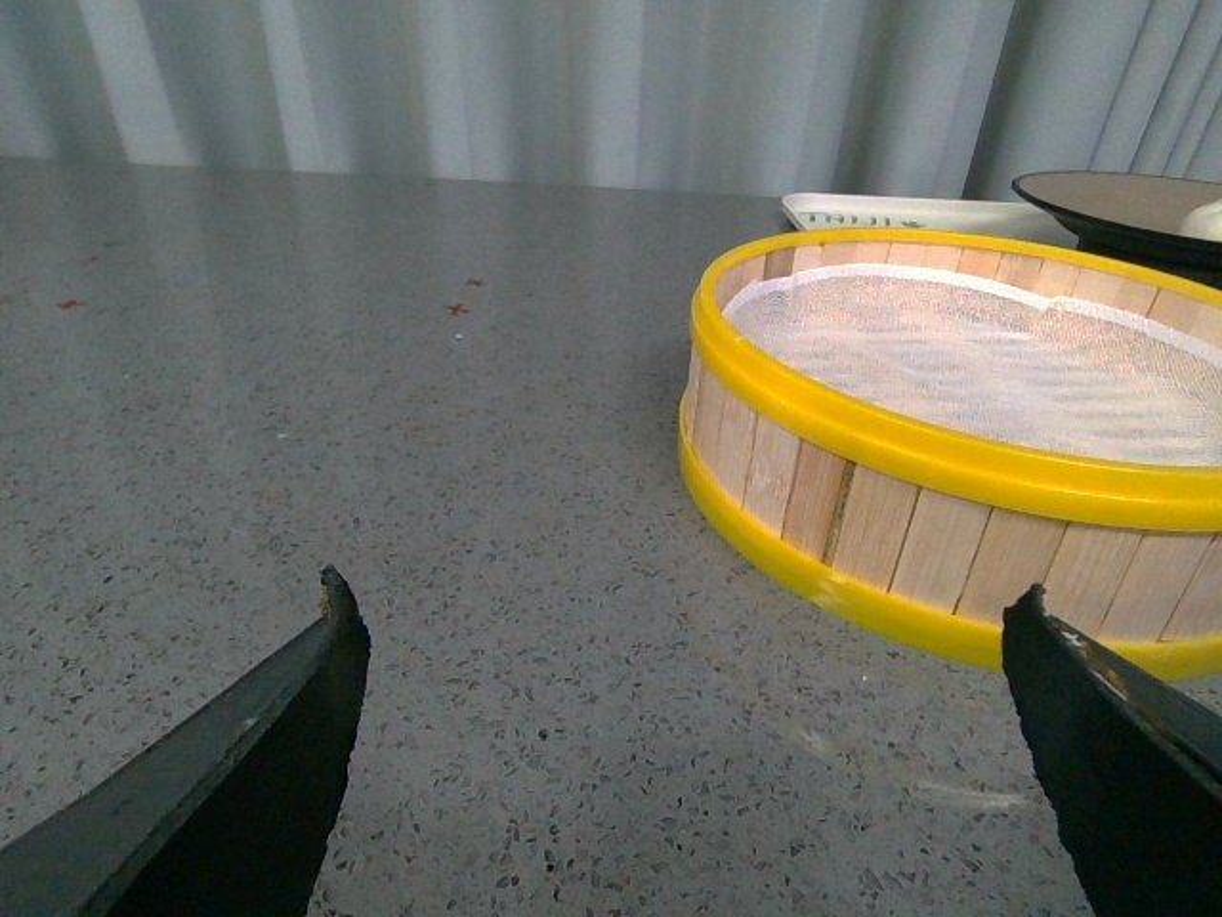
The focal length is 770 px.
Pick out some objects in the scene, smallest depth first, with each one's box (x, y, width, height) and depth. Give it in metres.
- yellow rimmed wooden basket: [680, 229, 542, 449], 0.204 m
- white plastic tray: [781, 193, 296, 55], 0.646 m

